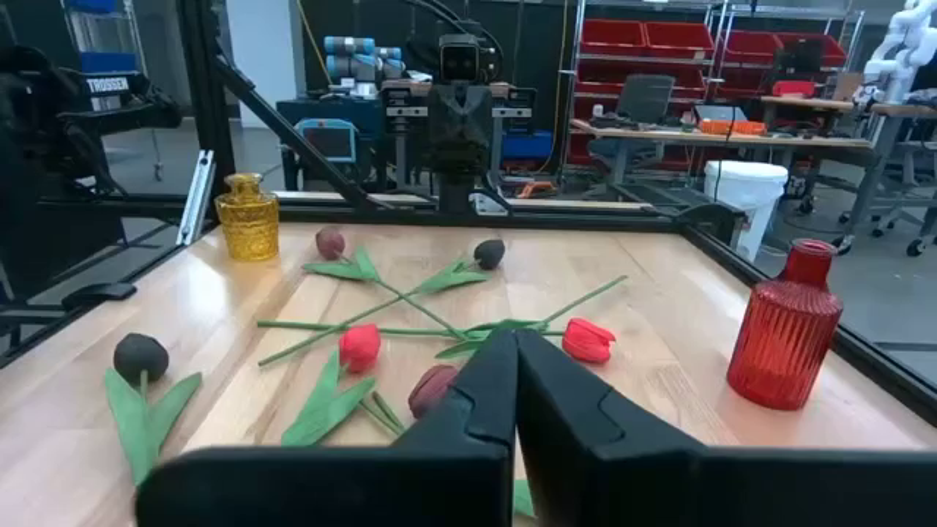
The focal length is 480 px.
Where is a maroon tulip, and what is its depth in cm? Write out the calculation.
Location: (434, 382)
Endpoints: (410, 409), (453, 366)
Span in pixels = √((453 - 410)² + (409 - 366)²) = 61 px
Real span ≈ 4.5 cm
Distance = focal length × real span / span in pixels = 480 × 4.5 / 61 = 35.4 cm
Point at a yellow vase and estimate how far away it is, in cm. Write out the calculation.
Location: (249, 207)
Endpoints: (246, 173), (246, 259)
Span in pixels = 259 - 173 = 86 px
Real span ≈ 10.8 cm
Distance = focal length × real span / span in pixels = 480 × 10.8 / 86 = 60.3 cm
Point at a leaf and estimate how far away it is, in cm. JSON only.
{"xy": [125, 401], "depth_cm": 30.8}
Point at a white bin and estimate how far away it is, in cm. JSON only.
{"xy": [753, 182], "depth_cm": 267.2}
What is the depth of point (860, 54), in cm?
429.9
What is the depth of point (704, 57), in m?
4.202
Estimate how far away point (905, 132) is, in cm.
342.7
